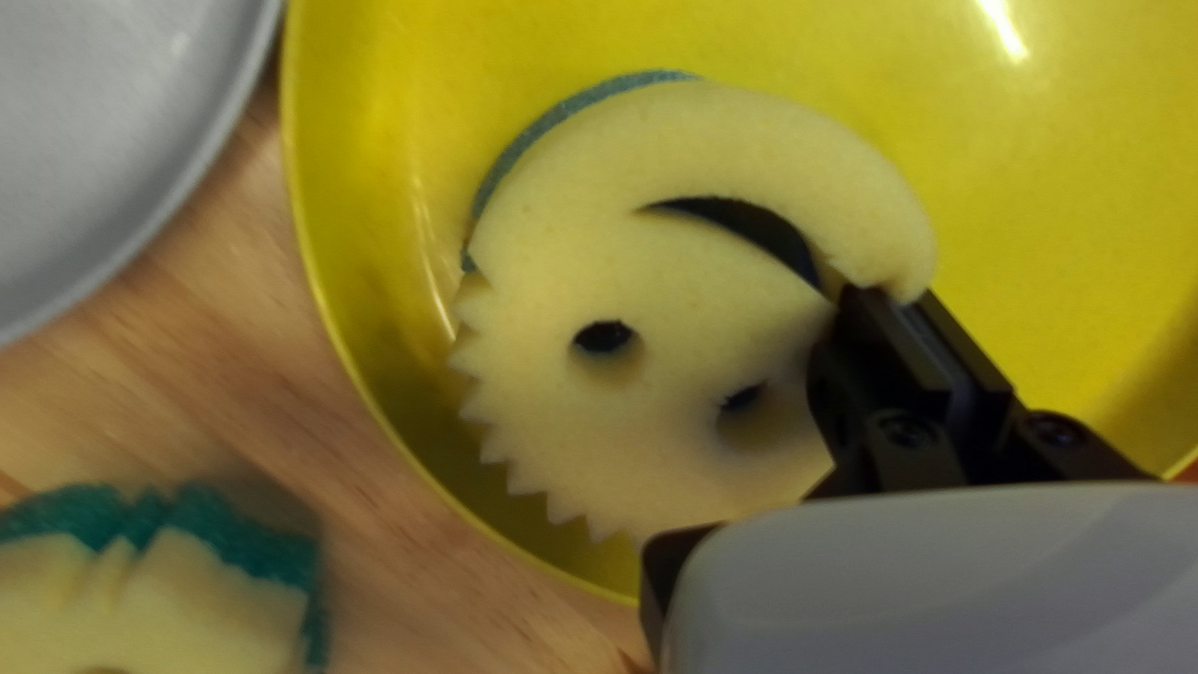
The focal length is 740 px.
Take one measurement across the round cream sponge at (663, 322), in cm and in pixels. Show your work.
Physical size ≈ 10.0 cm
Edges: (559, 521), (782, 99)
Apparent size = √((782 - 559)² + (521 - 99)²) = 477 px
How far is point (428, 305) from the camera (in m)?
0.175
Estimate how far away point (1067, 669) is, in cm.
6.2
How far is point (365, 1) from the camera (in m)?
0.141
